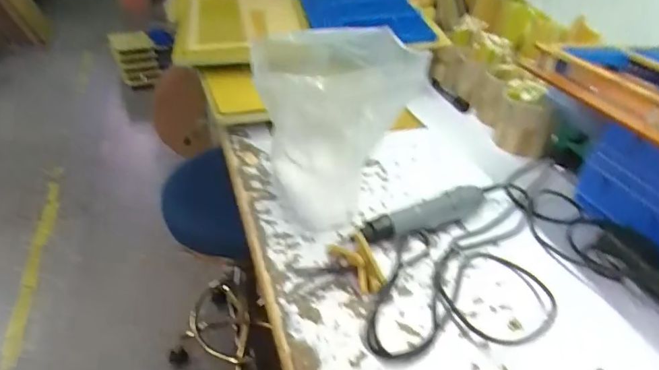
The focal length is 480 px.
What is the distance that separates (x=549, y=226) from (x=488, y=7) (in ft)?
2.028

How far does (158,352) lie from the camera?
128.4 centimetres

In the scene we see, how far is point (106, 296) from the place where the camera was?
4.688ft

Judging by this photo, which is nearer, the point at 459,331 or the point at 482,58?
the point at 459,331

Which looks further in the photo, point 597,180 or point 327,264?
point 597,180

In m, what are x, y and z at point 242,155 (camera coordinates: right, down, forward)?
(-0.136, -0.046, 0.753)

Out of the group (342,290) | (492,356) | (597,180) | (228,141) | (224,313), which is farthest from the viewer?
(224,313)

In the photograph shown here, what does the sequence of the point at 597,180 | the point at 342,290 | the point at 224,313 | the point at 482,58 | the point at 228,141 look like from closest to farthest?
1. the point at 342,290
2. the point at 597,180
3. the point at 228,141
4. the point at 482,58
5. the point at 224,313

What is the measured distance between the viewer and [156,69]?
90.83 inches

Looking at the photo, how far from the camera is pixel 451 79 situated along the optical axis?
1.014 m

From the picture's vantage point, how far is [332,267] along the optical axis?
549 millimetres

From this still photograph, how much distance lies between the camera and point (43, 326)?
135.5 centimetres

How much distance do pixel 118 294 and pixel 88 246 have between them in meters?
0.320

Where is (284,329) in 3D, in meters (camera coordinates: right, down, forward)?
(-0.046, 0.147, 0.492)

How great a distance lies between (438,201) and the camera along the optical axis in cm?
63.4

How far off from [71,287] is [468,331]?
4.480 feet

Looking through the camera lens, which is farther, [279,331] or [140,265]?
[140,265]

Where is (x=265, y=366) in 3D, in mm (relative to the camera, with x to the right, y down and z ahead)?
(-174, 497, 1321)

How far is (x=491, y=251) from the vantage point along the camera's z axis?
0.606 m

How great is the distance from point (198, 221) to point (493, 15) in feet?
2.642

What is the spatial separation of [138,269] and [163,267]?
0.405 feet

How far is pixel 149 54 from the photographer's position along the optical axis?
2.388 meters

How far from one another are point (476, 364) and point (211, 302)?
1.123 m
